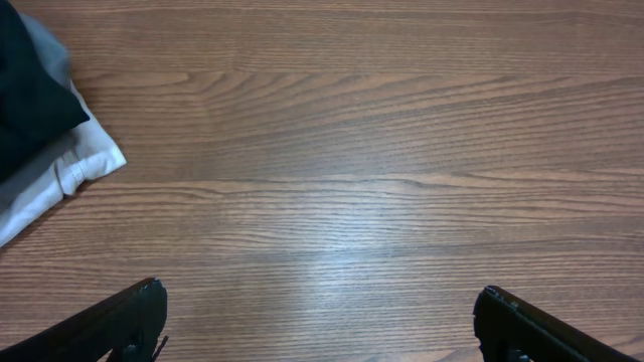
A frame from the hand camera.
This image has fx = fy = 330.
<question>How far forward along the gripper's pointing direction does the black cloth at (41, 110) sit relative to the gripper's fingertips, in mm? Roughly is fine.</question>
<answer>approx. 145 millimetres</answer>
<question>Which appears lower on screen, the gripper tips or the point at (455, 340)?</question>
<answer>the point at (455, 340)</answer>
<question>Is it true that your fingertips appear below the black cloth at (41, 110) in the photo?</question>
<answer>yes</answer>
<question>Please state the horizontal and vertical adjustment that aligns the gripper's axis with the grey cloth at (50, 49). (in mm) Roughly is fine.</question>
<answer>left by 221 millimetres, up by 53 millimetres</answer>
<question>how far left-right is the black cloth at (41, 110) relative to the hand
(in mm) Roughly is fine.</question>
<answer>left by 188 millimetres</answer>
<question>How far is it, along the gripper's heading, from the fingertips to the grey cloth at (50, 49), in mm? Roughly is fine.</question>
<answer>approx. 212 millimetres</answer>
